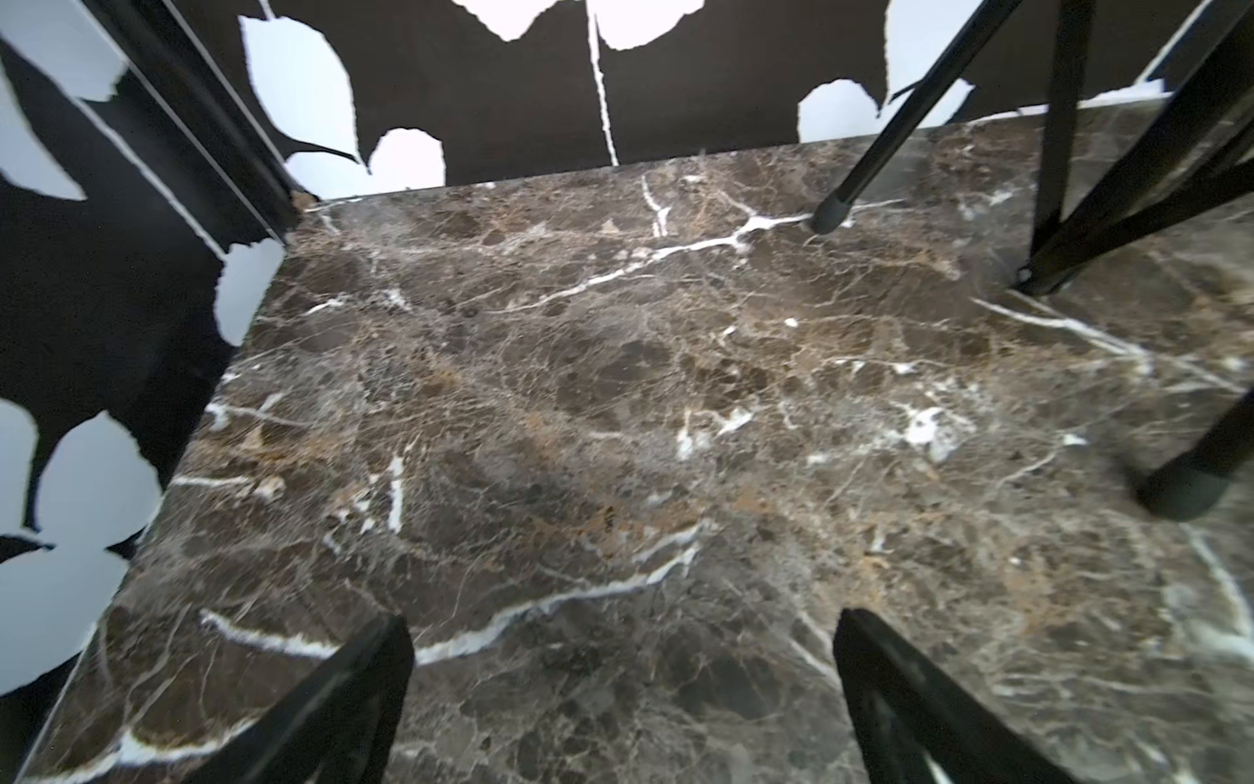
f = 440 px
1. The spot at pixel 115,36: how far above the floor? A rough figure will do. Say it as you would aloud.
Twelve centimetres
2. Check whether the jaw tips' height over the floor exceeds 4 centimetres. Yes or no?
Yes
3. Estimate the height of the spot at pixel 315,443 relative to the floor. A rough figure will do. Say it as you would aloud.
Zero centimetres
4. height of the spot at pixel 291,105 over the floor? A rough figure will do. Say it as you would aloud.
Six centimetres
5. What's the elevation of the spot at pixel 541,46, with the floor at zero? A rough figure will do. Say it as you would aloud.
Seven centimetres
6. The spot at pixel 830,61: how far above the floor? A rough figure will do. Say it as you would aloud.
Four centimetres
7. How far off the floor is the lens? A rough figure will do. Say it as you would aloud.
Twenty centimetres
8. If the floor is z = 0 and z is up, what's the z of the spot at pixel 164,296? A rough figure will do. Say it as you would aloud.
Two centimetres
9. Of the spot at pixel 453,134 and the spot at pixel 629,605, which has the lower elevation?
The spot at pixel 629,605
